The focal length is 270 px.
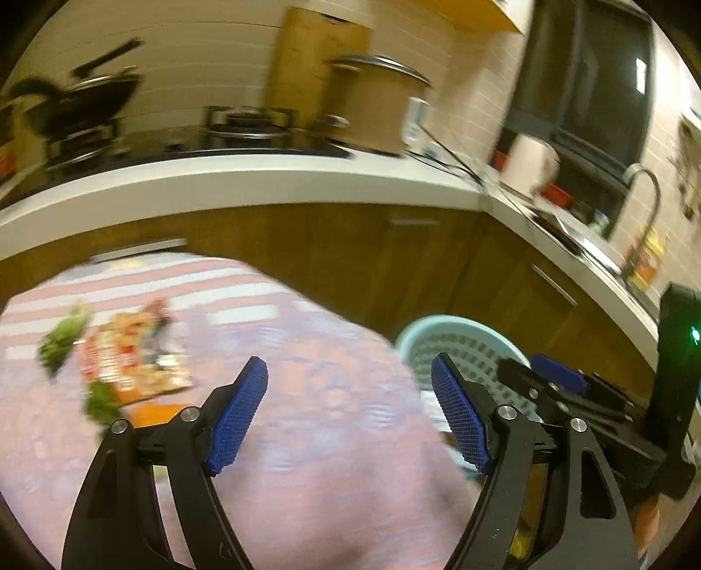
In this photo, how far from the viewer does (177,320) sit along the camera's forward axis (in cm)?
22.7

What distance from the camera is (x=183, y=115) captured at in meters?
0.566

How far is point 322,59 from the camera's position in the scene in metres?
0.623

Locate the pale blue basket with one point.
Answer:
(461, 346)

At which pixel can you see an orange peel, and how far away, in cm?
(153, 412), 13.6 cm

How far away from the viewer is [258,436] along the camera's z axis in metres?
0.173

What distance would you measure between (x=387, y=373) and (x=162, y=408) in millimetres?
203

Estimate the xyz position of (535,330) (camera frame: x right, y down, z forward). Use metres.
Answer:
(0.464, 0.101, 0.555)

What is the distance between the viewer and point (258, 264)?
1.355ft

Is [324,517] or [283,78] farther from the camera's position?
[283,78]

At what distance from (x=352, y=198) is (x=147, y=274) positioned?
313mm

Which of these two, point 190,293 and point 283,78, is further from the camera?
point 283,78

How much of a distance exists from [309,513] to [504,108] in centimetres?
147.3

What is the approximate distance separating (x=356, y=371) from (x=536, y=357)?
166 mm

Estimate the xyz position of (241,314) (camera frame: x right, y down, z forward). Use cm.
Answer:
(-11.0, 2.4, 25.6)

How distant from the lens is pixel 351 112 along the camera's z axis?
0.501 meters

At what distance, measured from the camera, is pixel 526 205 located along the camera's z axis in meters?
0.673

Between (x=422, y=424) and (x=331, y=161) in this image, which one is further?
(x=331, y=161)

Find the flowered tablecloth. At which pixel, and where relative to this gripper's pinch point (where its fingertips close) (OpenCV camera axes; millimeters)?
(306, 437), offset (-33, 79, 54)

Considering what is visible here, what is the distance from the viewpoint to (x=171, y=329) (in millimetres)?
217
